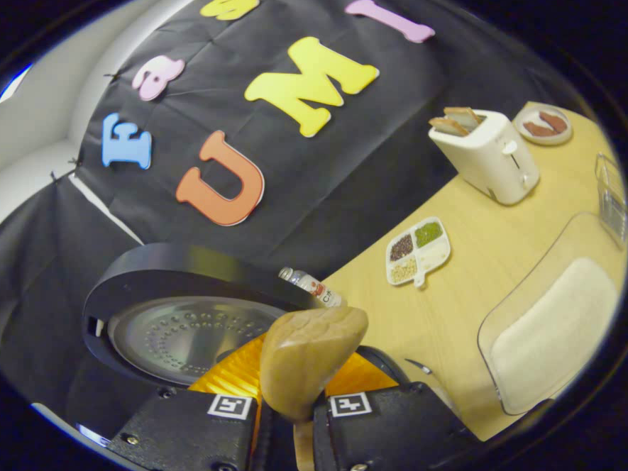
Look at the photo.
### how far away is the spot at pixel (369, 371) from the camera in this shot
About 8.5 cm.

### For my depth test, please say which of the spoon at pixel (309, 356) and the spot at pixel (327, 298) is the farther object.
The spot at pixel (327, 298).

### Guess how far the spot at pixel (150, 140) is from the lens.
About 67.1 cm.

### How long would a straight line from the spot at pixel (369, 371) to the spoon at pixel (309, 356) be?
About 4.5 cm.

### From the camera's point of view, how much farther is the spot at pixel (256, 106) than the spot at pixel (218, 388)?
About 55.2 cm.

